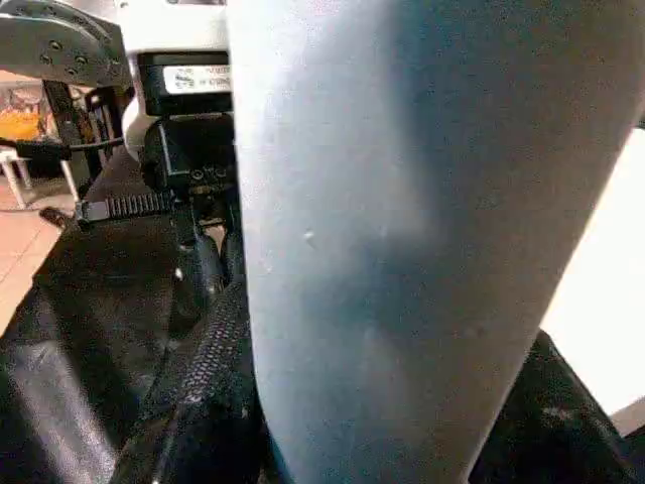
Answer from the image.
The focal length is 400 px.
Please tell me the depth of the spot at (184, 140) as seen from the camera. (in m) Digits only. Answer: 0.204
Is the spot at (198, 29) nearer than 0.09 meters to the camera or not? Answer: no
From this vantage point, how far off is the spot at (159, 17)? (in m) Digits only. Answer: 0.178
